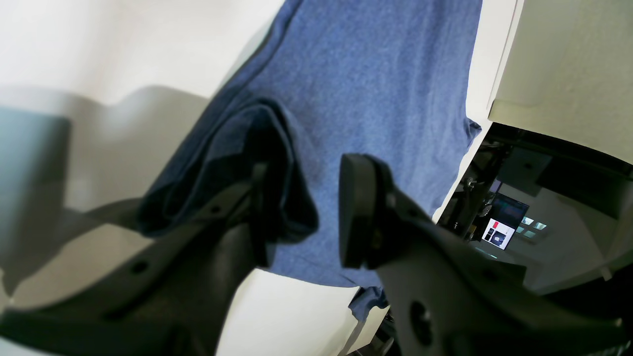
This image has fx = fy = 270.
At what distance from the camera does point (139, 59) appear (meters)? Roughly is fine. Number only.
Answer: 0.10
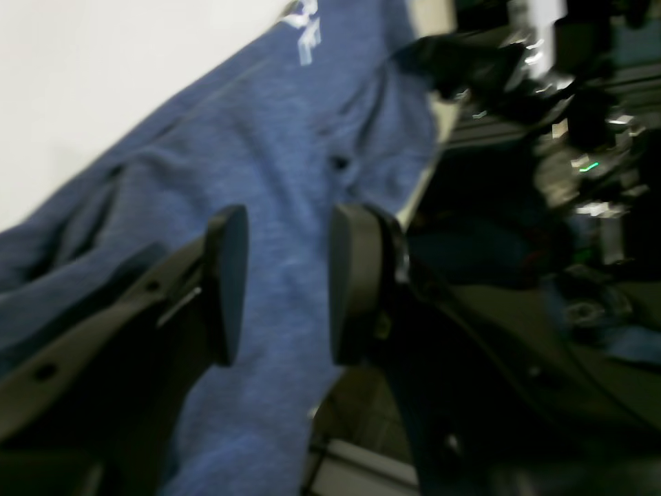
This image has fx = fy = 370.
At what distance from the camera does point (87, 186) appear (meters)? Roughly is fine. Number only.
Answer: 0.14
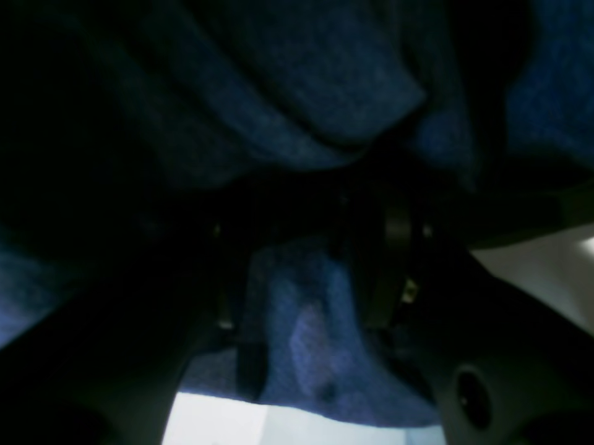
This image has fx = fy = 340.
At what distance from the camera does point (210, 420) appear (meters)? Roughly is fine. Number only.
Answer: 0.16
